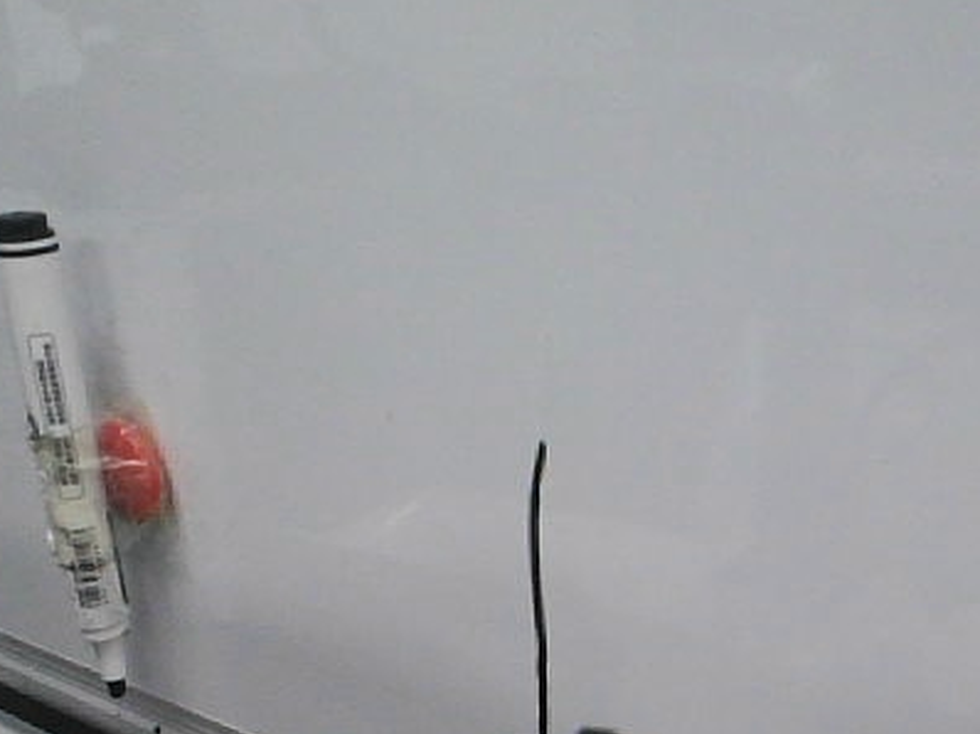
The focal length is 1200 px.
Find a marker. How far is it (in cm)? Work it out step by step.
Position in the image: (65, 444)
Edges: (20, 212), (113, 696)
Span in the image = √((113 - 20)² + (696 - 212)²) = 493 px
Actual span ≈ 13.9 cm
Depth = focal length × actual span / span in the image = 1200 × 13.9 / 493 = 33.8 cm
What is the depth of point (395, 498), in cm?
28.2
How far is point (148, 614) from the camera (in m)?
0.37
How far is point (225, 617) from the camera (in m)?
0.34
